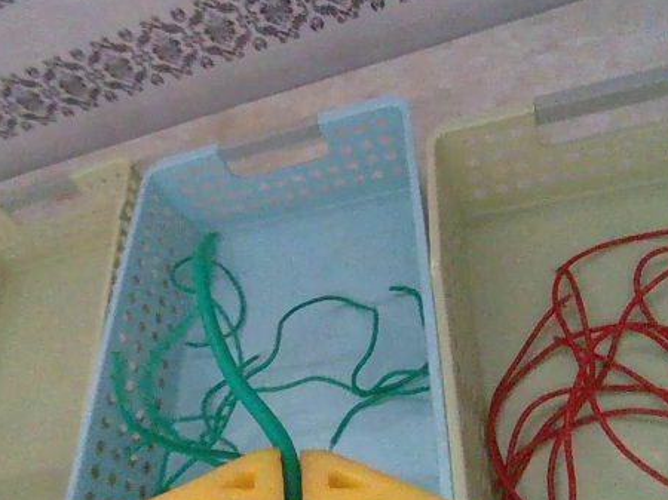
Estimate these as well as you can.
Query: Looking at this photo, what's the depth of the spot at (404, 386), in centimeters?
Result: About 36.9 centimeters.
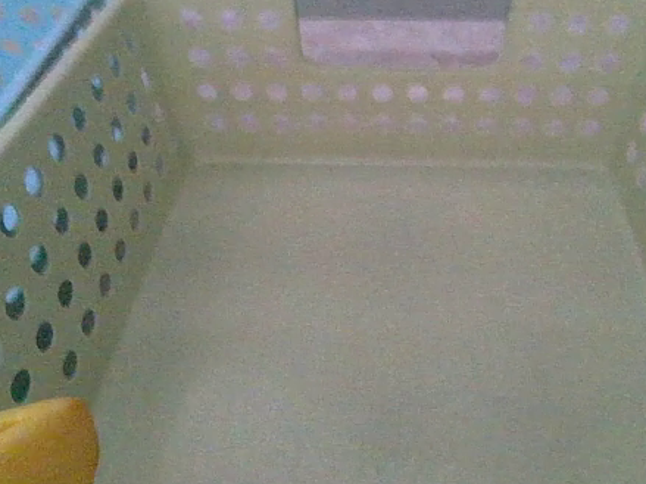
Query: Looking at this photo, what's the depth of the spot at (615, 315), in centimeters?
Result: About 19.8 centimeters.
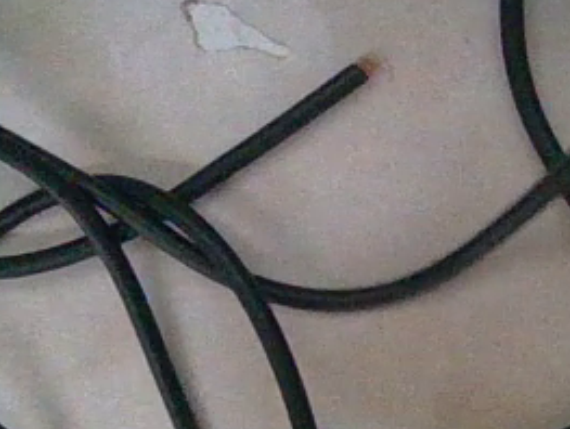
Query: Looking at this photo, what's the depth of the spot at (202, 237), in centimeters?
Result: About 12.0 centimeters.
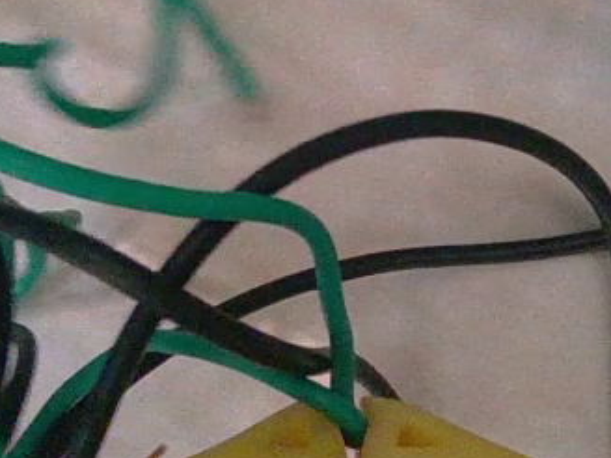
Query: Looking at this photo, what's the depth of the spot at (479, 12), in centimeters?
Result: About 10.5 centimeters.
